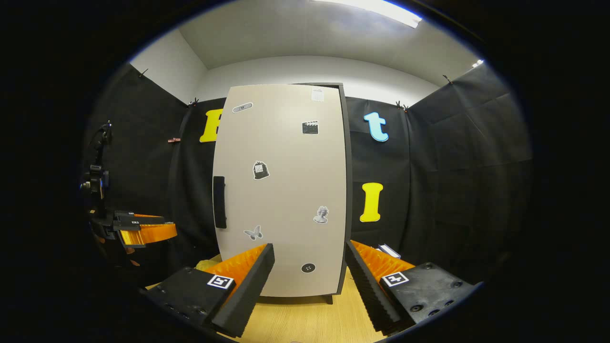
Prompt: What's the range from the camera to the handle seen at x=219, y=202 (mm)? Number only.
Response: 287

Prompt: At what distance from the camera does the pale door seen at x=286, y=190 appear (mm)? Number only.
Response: 317

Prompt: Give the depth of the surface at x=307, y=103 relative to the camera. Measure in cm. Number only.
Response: 35.1

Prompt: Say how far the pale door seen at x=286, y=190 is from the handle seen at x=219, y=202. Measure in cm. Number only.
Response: 15.2

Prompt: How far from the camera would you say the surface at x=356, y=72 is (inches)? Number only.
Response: 43.9

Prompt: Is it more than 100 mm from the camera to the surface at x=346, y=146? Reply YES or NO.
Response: YES

